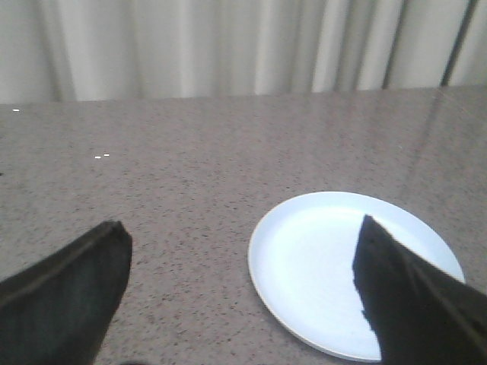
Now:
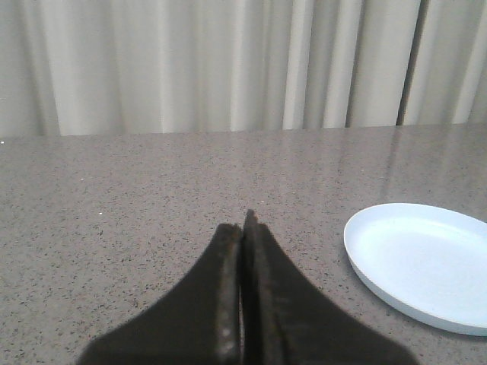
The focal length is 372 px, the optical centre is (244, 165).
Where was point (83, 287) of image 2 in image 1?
hidden
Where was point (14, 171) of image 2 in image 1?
[30, 146]
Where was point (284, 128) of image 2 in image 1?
[314, 90]
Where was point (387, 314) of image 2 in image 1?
hidden
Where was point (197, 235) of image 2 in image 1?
[217, 230]
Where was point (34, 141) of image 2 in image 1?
[50, 108]
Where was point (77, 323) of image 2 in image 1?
hidden
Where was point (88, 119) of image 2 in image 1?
[103, 84]
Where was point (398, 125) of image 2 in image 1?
[443, 85]
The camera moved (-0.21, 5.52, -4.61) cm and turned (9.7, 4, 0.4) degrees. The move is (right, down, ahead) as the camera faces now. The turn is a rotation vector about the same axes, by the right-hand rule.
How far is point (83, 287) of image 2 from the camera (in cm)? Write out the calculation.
Same point in image 1: hidden, so can't triangulate
Depth by eye ≈ 33.9 cm
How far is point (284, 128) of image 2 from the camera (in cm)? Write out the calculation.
Same point in image 1: (314, 90)
Lens distortion: small
Corrected for the turn = (314, 90) rotated by (-9.7, -4, -0.4) degrees = (286, 154)
Disparity in y = 154 - 128 = 26 px
Pixels from centre = 154 - 165 = -11 px
Depth = (focal length × move down - pixels from centre × move ahead) / disparity = (372 × 5.52 - (-11) × (-4.61)) / 26 = (2053.44 - 50.71) / 26 = 2002.73 / 26 = 77.0 cm
